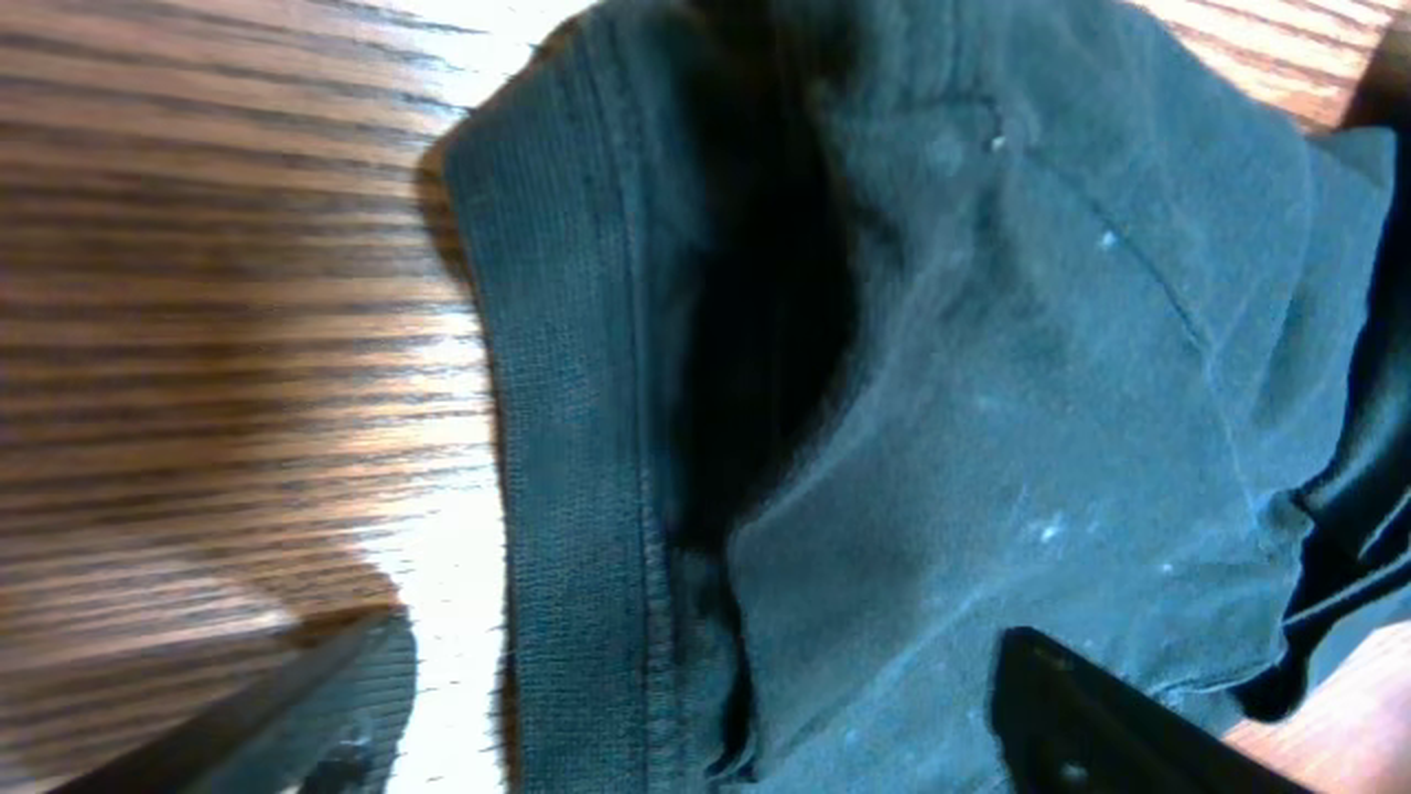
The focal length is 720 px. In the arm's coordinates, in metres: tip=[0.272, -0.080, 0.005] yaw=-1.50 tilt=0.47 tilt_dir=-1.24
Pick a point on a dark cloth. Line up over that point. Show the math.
Dark cloth: pixel (922, 267)
Where the gripper would land: (674, 614)
Gap right in the picture ≈ 0.026 m
Gap up in the picture ≈ 0.050 m
Picture right, in the arm's axes = (cos(yaw), sin(yaw)) = (cos(-1.50), sin(-1.50)) = (0.071, -0.997)
Picture up, in the arm's axes = (-sin(yaw), cos(yaw)) = (0.997, 0.071)
Move = gap right × picture right + gap up × picture up = 0.026 × (0.071, -0.997) + 0.050 × (0.997, 0.071) = (0.052, -0.022) m
Target = tip + move = (0.272, -0.080) + (0.052, -0.022) = (0.324, -0.102) m
Distance to move = √(0.052² + (-0.022)²) = 0.056 m
Lined up before the move (within 0.02 m)? 0.056 ≥ 0.02, so no
